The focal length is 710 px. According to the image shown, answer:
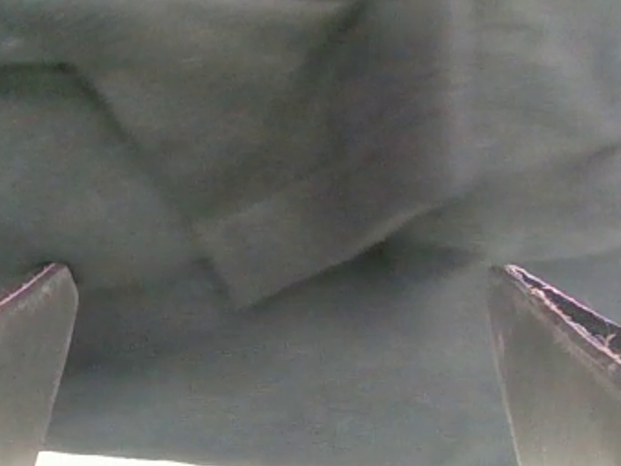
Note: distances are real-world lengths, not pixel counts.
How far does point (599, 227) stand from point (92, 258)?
135 mm

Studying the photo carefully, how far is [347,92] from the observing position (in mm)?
171

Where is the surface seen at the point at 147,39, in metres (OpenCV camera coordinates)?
(-0.037, -0.044, 0.159)

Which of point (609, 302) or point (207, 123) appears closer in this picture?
point (207, 123)

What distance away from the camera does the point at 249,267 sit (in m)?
0.18

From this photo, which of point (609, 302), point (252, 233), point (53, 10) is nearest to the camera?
point (53, 10)

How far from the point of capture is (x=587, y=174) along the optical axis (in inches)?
7.50

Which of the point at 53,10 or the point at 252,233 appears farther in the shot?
the point at 252,233

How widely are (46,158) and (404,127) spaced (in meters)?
0.09

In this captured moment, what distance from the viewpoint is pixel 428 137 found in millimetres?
177

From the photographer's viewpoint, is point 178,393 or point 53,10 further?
point 178,393

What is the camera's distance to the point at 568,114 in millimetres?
184

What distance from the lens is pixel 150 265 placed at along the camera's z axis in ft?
0.58

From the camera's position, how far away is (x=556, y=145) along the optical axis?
18.6 centimetres

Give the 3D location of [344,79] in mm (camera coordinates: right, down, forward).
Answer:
(8, -37, 170)

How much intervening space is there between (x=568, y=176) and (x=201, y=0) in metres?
0.11

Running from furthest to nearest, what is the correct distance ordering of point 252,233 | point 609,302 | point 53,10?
point 609,302
point 252,233
point 53,10

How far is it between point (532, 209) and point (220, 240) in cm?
8.3

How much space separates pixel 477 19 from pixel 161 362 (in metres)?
0.12

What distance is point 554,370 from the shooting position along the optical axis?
11.0 cm

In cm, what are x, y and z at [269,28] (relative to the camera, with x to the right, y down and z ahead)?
(-1.0, -4.8, 16.3)

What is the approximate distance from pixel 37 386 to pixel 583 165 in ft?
0.47

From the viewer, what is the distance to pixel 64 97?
0.16 meters
